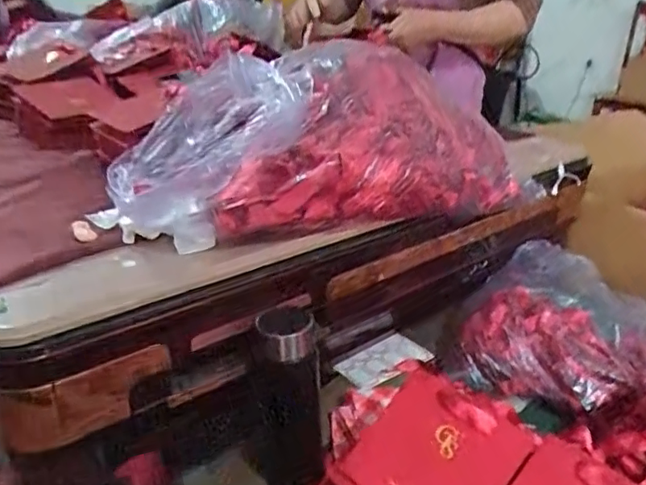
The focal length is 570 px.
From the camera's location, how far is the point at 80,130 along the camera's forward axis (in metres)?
0.98

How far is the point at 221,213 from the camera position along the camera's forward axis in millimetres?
550

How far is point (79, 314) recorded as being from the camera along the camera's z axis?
19.43 inches

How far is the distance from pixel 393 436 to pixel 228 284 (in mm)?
227

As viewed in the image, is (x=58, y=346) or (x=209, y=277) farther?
(x=209, y=277)

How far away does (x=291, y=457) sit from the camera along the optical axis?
670 millimetres

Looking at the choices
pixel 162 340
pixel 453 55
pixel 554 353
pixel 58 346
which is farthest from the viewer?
pixel 453 55

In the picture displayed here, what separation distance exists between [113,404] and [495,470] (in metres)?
0.36

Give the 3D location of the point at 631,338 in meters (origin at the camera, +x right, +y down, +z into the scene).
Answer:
(0.401, 0.125, 0.747)

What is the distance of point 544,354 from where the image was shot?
29.40 inches

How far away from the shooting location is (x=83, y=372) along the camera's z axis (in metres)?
0.48

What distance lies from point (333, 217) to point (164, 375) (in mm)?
229

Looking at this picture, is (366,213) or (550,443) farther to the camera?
(366,213)

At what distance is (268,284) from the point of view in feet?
1.93

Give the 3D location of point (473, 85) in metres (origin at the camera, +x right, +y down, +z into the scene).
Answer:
(0.324, -0.338, 1.241)

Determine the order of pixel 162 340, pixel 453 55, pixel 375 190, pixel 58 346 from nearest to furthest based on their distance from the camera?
pixel 58 346 < pixel 162 340 < pixel 375 190 < pixel 453 55

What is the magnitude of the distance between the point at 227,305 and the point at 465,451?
271 millimetres

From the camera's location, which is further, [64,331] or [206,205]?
[206,205]

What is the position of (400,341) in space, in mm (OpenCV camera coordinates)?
(118, 152, 876)

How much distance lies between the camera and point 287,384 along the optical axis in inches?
24.36

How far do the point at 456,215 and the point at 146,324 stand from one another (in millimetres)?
395

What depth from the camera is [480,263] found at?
0.87 metres

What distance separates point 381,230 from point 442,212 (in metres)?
0.08
